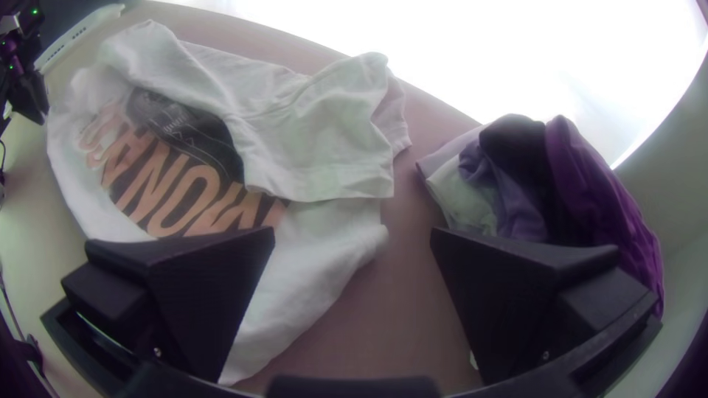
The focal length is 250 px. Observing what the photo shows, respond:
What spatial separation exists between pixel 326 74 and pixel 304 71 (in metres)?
0.103

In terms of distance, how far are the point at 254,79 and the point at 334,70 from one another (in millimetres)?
112

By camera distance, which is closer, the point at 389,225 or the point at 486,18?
the point at 389,225

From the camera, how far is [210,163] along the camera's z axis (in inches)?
9.86

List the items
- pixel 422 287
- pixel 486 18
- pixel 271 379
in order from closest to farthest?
pixel 271 379, pixel 422 287, pixel 486 18

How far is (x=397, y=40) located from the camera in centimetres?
51.1

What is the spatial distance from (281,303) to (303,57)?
379mm

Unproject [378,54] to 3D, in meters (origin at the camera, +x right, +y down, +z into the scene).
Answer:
(0.032, -0.152, 0.312)

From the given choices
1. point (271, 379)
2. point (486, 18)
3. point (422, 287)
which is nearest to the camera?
point (271, 379)

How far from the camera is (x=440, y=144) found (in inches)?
14.22

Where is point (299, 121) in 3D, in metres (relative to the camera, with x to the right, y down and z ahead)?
(-0.060, -0.052, 0.270)

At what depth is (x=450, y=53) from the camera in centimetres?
48.6

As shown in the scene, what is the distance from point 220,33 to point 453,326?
23.74 inches

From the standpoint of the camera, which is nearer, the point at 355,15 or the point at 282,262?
the point at 282,262

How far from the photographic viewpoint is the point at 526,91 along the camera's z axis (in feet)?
1.524

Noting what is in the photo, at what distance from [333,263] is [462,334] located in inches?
6.60

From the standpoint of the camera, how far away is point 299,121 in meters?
0.270

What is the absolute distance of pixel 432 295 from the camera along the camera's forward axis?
0.232 m

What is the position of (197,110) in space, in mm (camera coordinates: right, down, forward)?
(-198, -73, 268)

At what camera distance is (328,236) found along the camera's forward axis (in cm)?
24.3

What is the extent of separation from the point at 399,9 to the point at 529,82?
333 millimetres

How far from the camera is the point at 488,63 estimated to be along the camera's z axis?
0.465 metres
